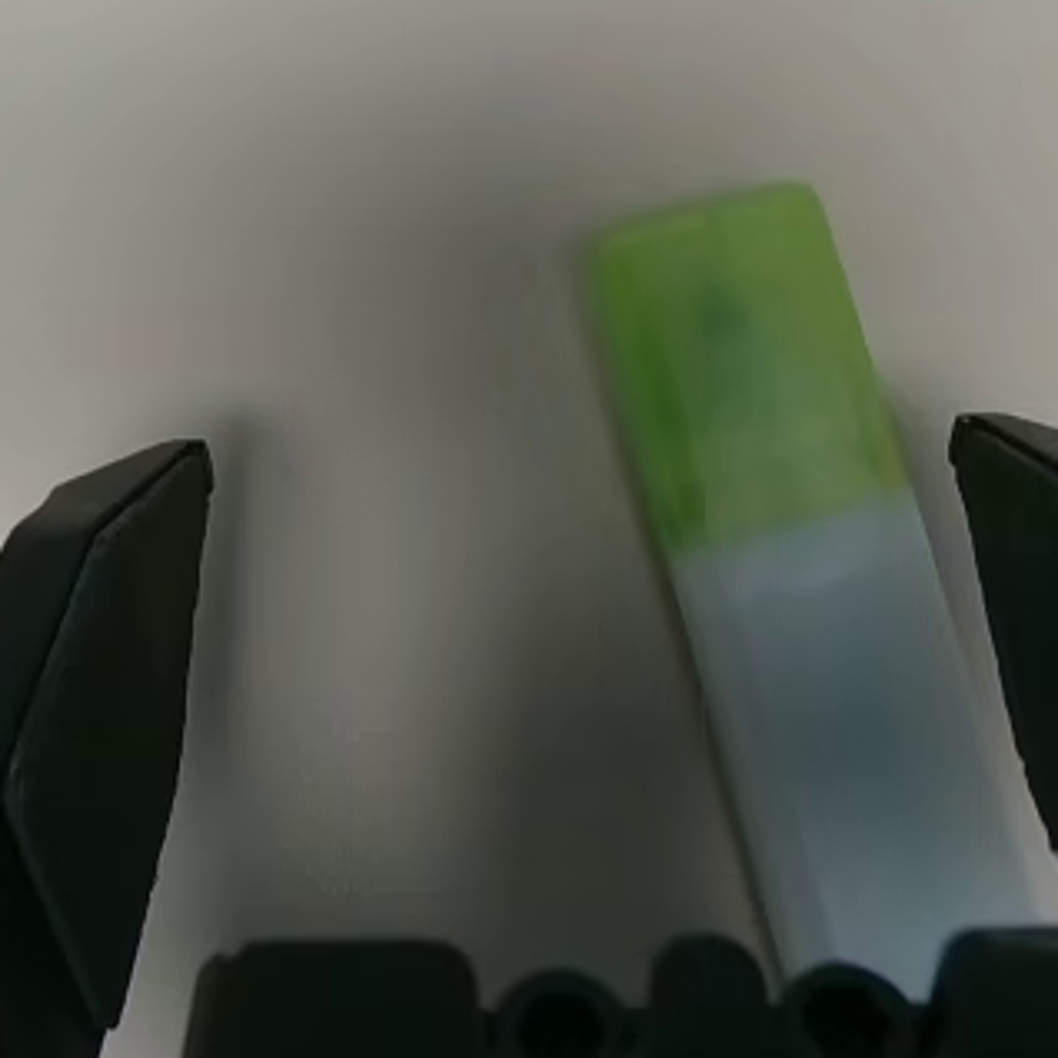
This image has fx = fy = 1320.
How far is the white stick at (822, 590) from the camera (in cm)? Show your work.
Actual span: about 2.8 cm
Edges: (681, 633), (933, 557)
Span in the image = sqrt((933 - 681)^2 + (633 - 557)^2) = 263 px
Distance = focal length * actual span / span in the image = 1320 * 2.8 / 263 = 14.1 cm
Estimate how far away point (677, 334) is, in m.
0.141
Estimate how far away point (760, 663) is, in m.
0.137
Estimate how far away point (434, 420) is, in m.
0.149
